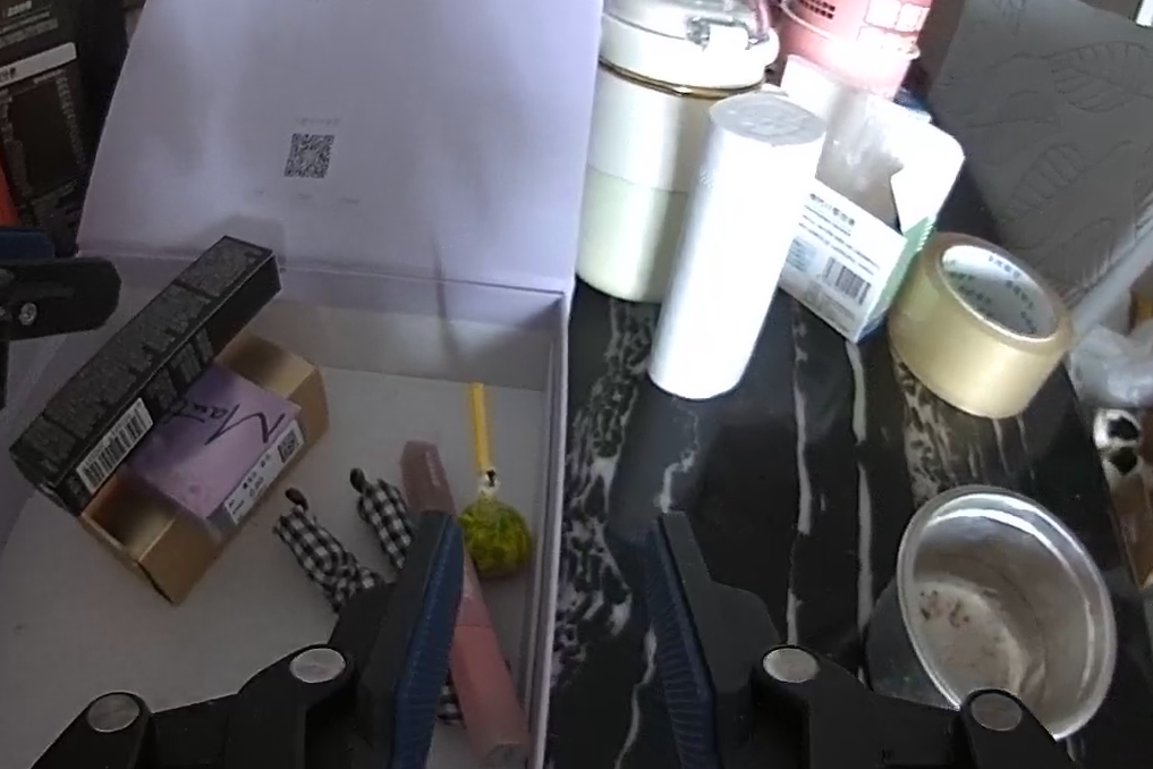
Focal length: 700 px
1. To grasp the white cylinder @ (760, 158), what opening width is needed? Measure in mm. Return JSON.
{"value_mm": 42}
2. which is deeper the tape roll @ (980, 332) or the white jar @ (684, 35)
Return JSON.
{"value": "tape roll"}
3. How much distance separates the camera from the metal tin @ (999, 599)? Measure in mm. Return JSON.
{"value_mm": 226}
